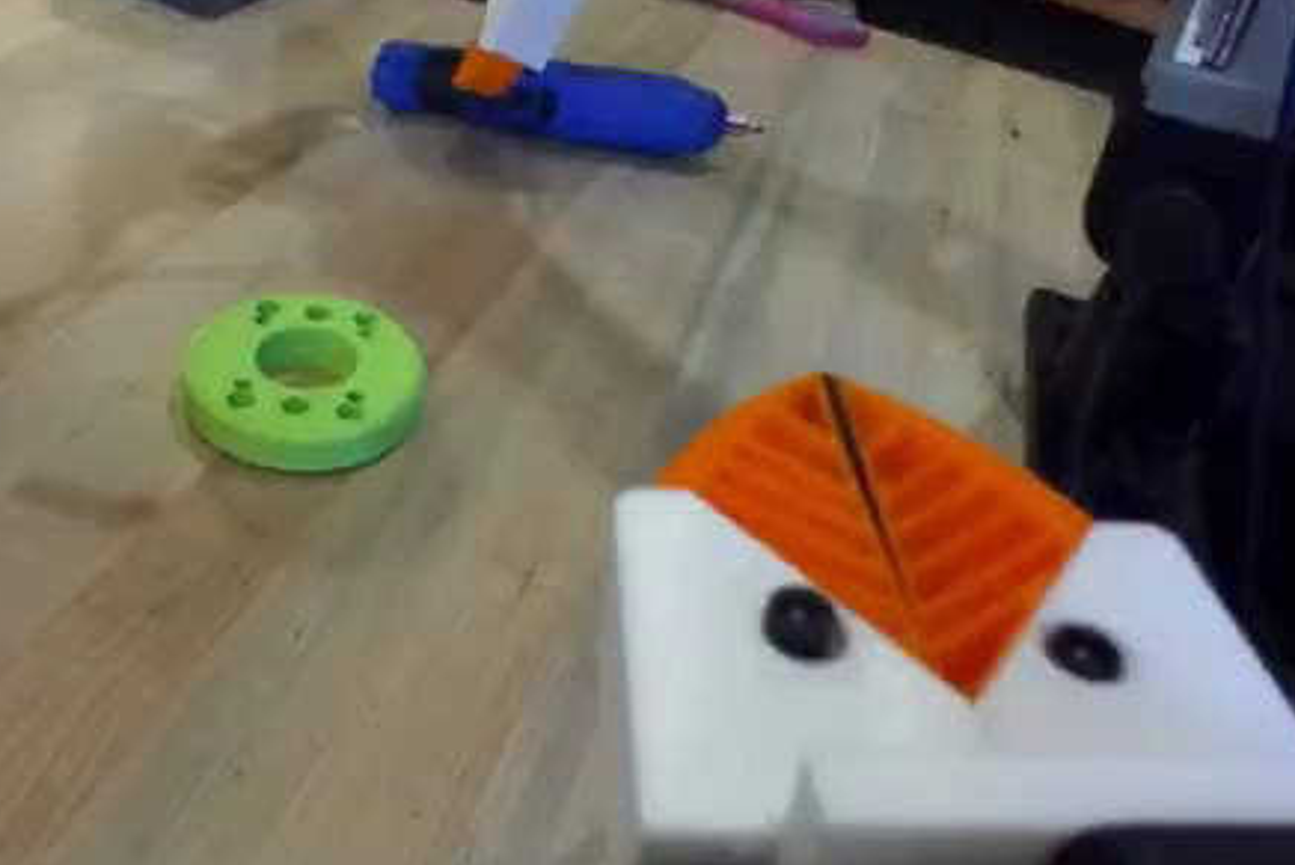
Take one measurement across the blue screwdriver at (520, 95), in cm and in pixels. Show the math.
Real size ~ 24.1 cm
Edges: (372, 74), (757, 129)
Apparent size = sqrt((757 - 372)**2 + (129 - 74)**2) = 389 px
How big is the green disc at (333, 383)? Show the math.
Real size ~ 8.5 cm
Edges: (182, 383), (423, 383)
Apparent size = 423 - 182 = 241 px
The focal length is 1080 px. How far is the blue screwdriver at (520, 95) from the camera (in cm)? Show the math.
Distance from the camera = focal length * real size / apparent size = 1080 * 24.1 / 389 = 66.9 cm
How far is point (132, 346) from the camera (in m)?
0.42
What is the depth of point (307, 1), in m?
0.73
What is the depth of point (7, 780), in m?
0.28
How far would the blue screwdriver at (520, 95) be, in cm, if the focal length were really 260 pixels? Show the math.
Distance from the camera = focal length * real size / apparent size = 260 * 24.1 / 389 = 16.1 cm
